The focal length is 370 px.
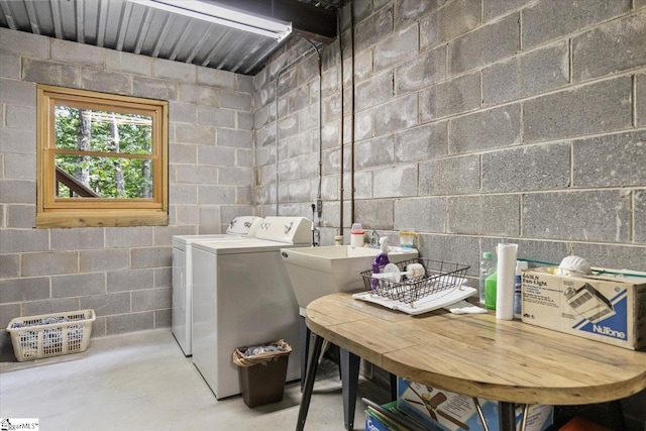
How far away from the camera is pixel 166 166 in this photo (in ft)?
11.9

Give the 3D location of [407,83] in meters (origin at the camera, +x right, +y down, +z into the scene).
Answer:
(0.49, -0.77, 2.16)

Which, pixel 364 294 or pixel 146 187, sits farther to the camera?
pixel 146 187

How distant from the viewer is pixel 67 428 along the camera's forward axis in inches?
78.0

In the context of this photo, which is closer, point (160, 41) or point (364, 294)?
point (364, 294)

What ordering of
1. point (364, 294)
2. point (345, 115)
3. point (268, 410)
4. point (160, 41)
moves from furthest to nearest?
point (160, 41)
point (345, 115)
point (268, 410)
point (364, 294)

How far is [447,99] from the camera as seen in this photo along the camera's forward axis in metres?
1.92

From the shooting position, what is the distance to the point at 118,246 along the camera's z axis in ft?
11.2

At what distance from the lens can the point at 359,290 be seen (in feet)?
5.84

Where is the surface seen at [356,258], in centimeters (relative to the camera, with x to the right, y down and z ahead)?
(16, 21, 177)

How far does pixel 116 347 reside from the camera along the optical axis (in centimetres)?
319

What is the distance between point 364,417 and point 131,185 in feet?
9.58

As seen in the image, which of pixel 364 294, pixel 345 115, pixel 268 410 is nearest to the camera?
pixel 364 294

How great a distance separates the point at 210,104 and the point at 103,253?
5.80ft

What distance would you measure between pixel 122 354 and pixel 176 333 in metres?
0.45

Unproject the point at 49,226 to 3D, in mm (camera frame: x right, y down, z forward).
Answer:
(-2325, 95, 3164)

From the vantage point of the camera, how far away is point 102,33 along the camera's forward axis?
3.12 metres

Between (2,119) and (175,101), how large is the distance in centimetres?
136

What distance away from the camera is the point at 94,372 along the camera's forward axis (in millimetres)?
2670

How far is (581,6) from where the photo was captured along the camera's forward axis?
140 centimetres

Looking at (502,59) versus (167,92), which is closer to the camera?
(502,59)

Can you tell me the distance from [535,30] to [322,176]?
1.72 metres

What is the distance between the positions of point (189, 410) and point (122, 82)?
289 cm
